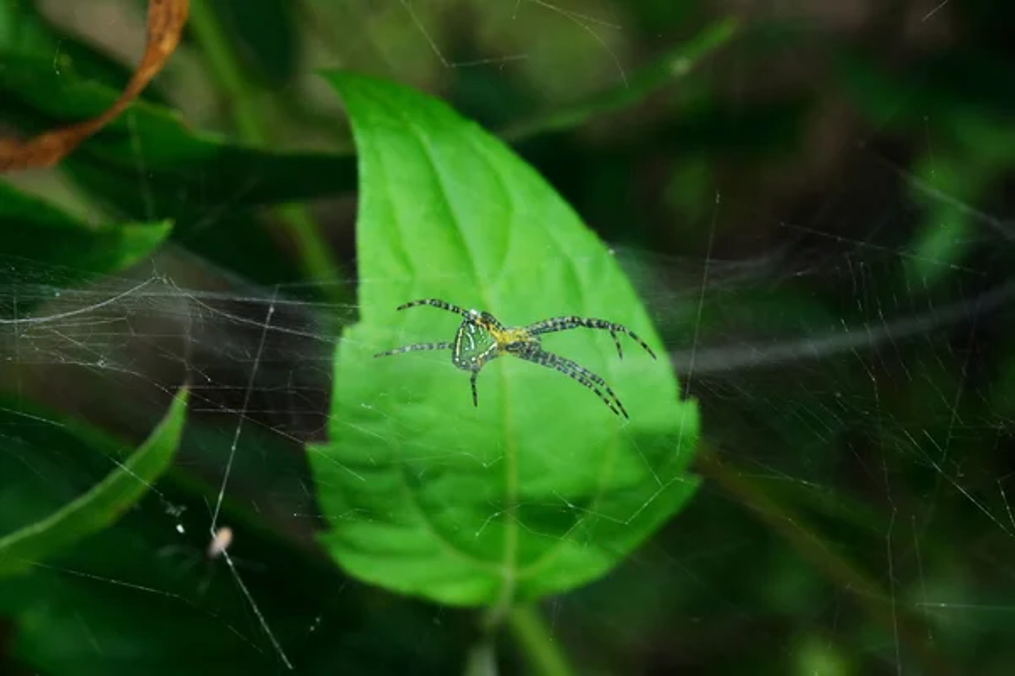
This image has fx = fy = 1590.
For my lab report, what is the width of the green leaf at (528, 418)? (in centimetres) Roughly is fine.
approximately 3 centimetres
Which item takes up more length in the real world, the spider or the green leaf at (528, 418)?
the green leaf
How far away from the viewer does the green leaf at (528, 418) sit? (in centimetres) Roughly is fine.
approximately 15 centimetres
